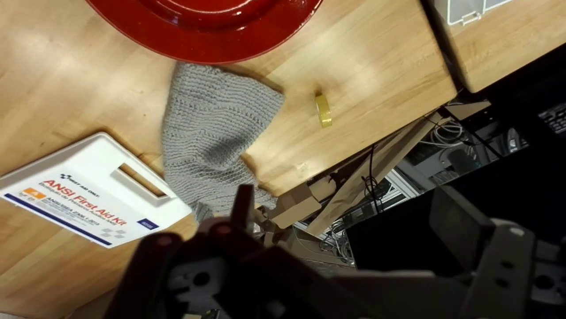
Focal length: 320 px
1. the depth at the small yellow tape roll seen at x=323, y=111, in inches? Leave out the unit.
17.2
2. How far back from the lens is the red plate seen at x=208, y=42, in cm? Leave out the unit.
36.5
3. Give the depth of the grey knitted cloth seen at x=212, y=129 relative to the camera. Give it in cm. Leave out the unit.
46.6
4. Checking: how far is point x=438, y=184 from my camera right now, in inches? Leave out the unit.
88.5
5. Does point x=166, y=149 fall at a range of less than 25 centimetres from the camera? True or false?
false
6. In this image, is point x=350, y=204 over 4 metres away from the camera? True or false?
false
